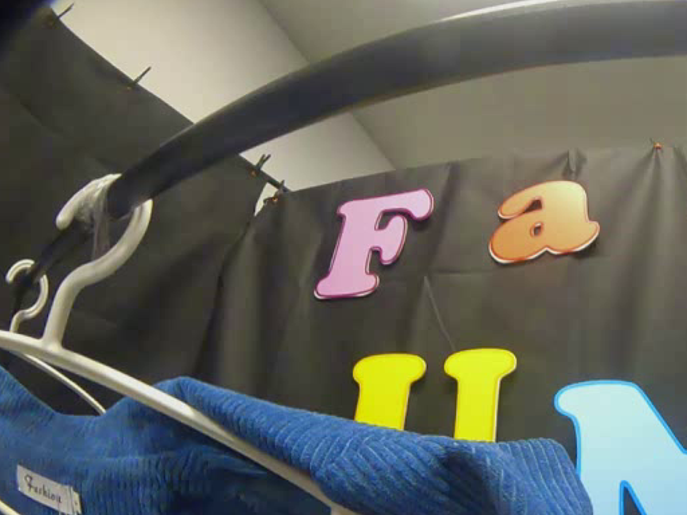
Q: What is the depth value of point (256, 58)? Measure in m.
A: Around 2.07 m.
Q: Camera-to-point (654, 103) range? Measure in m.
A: Around 1.68 m.
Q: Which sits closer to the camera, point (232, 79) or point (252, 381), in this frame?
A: Point (252, 381) is closer.
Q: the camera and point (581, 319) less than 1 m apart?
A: yes
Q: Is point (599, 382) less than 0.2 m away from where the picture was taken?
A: no
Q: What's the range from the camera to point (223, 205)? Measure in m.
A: Somewhere near 1.31 m.
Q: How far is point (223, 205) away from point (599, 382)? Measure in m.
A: approx 1.17 m
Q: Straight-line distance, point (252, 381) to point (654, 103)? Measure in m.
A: 2.23 m
